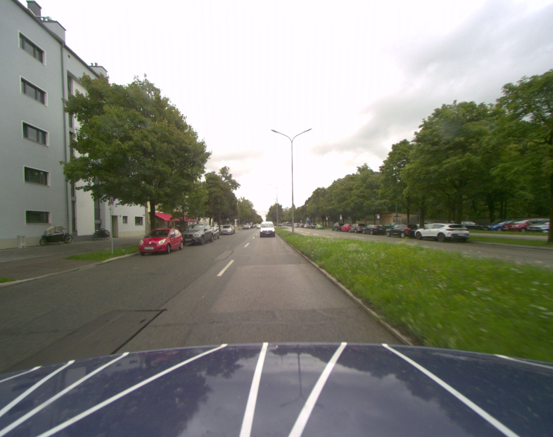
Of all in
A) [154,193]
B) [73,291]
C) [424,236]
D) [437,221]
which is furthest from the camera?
[437,221]

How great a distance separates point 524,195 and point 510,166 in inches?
1117

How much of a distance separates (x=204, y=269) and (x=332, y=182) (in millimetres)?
72725

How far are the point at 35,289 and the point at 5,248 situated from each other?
1138cm

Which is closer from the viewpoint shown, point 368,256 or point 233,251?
point 368,256

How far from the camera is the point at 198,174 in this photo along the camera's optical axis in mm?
15783

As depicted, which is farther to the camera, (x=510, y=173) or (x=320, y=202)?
(x=320, y=202)

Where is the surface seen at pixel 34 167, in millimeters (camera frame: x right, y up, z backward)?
(-16456, 3444, -15084)

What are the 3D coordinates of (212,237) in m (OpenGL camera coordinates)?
(-6.08, -1.82, -21.36)

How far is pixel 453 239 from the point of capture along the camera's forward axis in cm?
1797

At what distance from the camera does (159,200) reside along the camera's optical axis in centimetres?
1652

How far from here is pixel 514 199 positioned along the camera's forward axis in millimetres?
35758

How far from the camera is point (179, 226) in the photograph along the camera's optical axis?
42.4 meters

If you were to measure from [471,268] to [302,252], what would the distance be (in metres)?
5.84

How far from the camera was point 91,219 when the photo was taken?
68.0 ft

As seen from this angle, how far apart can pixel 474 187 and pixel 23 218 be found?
3208cm

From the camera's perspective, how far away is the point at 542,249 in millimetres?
14570

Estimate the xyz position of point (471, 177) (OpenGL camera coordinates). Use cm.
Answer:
(1536, 318, -1928)

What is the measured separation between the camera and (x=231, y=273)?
7.80 m

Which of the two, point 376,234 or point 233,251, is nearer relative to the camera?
point 233,251

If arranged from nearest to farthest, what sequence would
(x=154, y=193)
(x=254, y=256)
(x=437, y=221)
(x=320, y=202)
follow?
1. (x=254, y=256)
2. (x=154, y=193)
3. (x=437, y=221)
4. (x=320, y=202)

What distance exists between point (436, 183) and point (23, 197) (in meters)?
29.9

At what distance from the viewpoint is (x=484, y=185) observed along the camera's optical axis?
64.0ft
